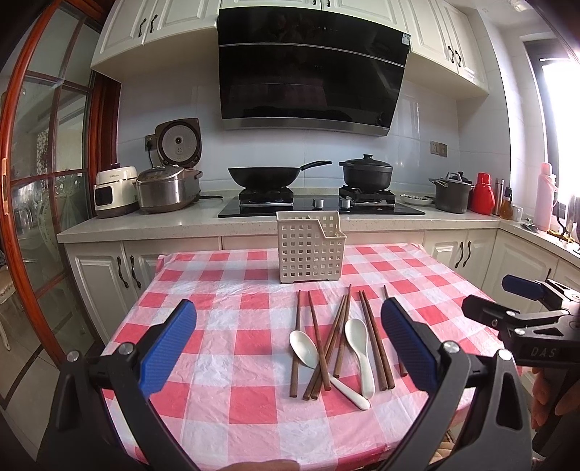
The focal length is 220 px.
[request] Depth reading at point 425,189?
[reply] ~131.9 cm.
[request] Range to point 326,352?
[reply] ~28.9 cm.
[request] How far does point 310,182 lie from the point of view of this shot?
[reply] ~122.9 cm.
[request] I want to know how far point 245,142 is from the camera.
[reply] ~111.6 cm.
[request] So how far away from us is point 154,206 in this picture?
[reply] ~78.8 cm.
